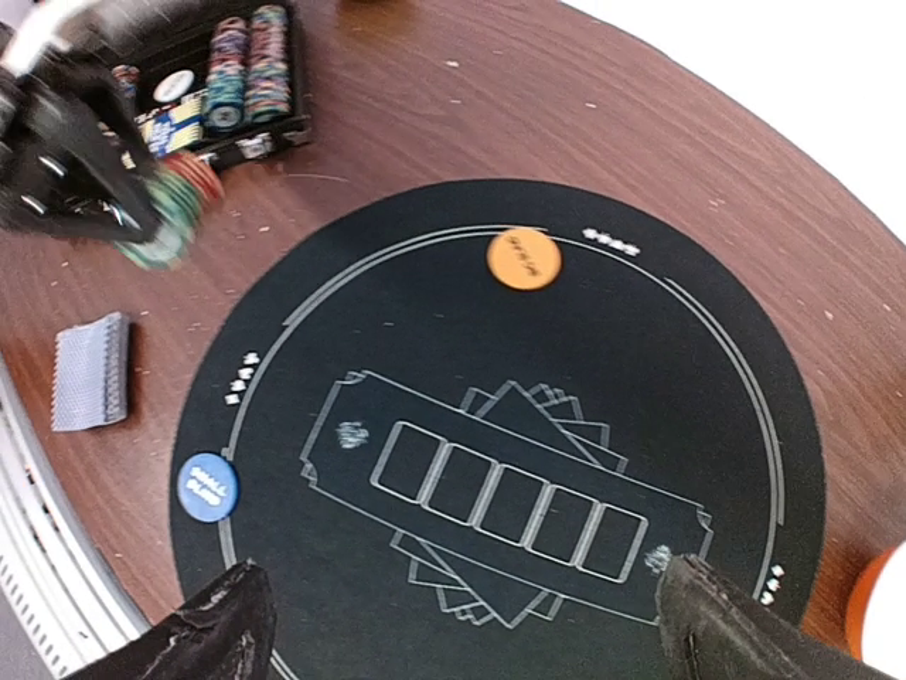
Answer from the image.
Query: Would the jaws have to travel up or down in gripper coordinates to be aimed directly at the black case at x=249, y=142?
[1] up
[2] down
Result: [1]
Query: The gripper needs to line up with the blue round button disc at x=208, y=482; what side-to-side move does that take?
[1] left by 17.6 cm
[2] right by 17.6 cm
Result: [1]
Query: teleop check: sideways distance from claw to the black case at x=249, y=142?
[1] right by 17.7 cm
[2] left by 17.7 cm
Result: [2]
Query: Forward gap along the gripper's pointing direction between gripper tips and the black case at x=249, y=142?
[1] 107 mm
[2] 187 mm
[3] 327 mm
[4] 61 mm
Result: [3]
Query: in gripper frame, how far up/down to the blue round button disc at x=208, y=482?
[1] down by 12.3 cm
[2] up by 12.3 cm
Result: [1]
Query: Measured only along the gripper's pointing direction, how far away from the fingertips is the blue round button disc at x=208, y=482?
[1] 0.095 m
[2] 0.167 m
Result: [2]
